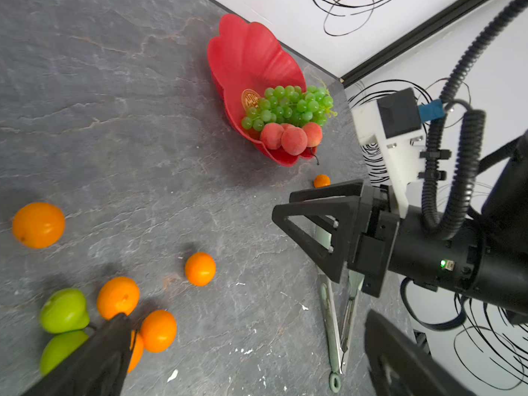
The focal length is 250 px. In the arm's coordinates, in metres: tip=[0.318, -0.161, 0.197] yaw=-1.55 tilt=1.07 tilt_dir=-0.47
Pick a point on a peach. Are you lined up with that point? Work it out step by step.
Peach: at (294, 140)
Going straight down, the gripper lands at: (107, 312)
Offset right in the picture ≈ 0.209 m
Offset up in the picture ≈ 0.223 m
Picture right, in the arm's axes = (cos(yaw), sin(yaw)) = (cos(-1.55), sin(-1.55)) = (0.021, -1.000)
Picture up, in the arm's axes = (-sin(yaw), cos(yaw)) = (1.000, 0.021)
Move = offset right × picture right + offset up × picture up = 0.209 × (0.021, -1.000) + 0.223 × (1.000, 0.021) = (0.227, -0.204) m
New position = tip + move = (0.318, -0.161) + (0.227, -0.204) = (0.545, -0.365) m
Distance to move = √(0.227² + (-0.204)²) = 0.305 m
Lined up (within 0.02 m)? 0.305 ≥ 0.02, so no
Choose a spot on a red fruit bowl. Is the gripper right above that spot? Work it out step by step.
Red fruit bowl: at (250, 64)
Going straight down, the gripper lands at: (107, 312)
Offset right in the picture ≈ 0.161 m
Offset up in the picture ≈ 0.384 m
Picture right, in the arm's axes = (cos(yaw), sin(yaw)) = (cos(-1.55), sin(-1.55)) = (0.021, -1.000)
Picture up, in the arm's axes = (-sin(yaw), cos(yaw)) = (1.000, 0.021)
Move = offset right × picture right + offset up × picture up = 0.161 × (0.021, -1.000) + 0.384 × (1.000, 0.021) = (0.387, -0.153) m
New position = tip + move = (0.318, -0.161) + (0.387, -0.153) = (0.705, -0.314) m
Distance to move = √(0.387² + (-0.153)²) = 0.416 m
Lined up (within 0.02 m)? 0.416 ≥ 0.02, so no
